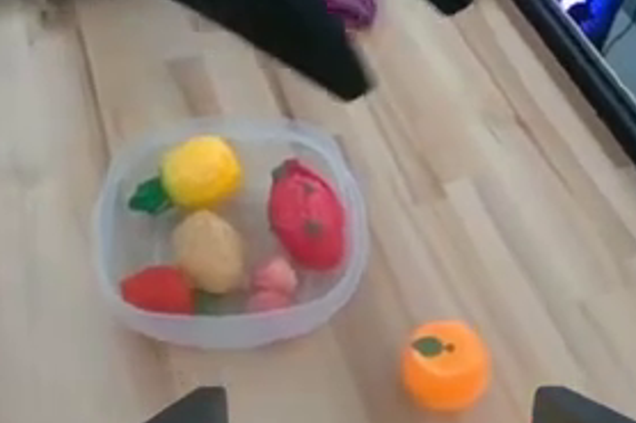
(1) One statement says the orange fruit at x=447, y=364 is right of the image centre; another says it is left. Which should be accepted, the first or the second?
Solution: the first
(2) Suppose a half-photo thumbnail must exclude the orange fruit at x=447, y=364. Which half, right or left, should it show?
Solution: left
